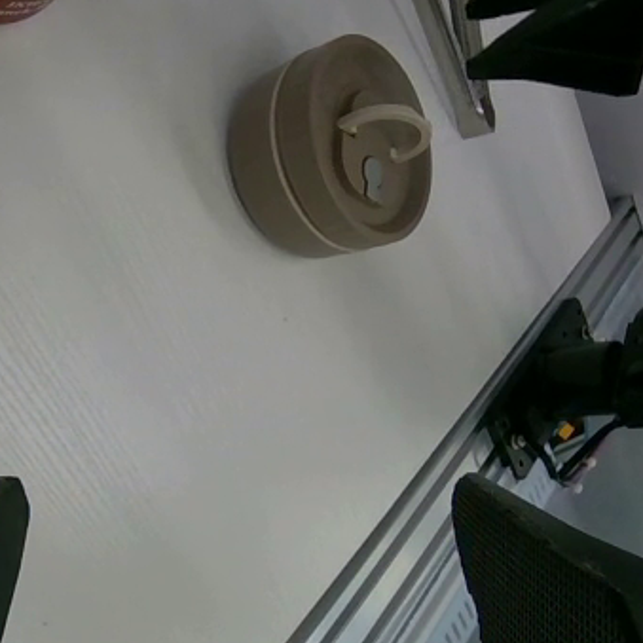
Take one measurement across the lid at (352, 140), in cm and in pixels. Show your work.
Real span ≈ 10.9 cm
Edges: (319, 47), (389, 242)
Apparent span = √((389 − 319)² + (242 − 47)²) = 207 px
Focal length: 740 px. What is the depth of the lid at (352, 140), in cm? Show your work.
Depth = focal length × real span / apparent span = 740 × 10.9 / 207 = 39.0 cm
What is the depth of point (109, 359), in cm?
36.4
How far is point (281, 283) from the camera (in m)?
0.447
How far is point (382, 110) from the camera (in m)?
0.404
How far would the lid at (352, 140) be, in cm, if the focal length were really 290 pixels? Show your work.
Depth = focal length × real span / apparent span = 290 × 10.9 / 207 = 15.3 cm
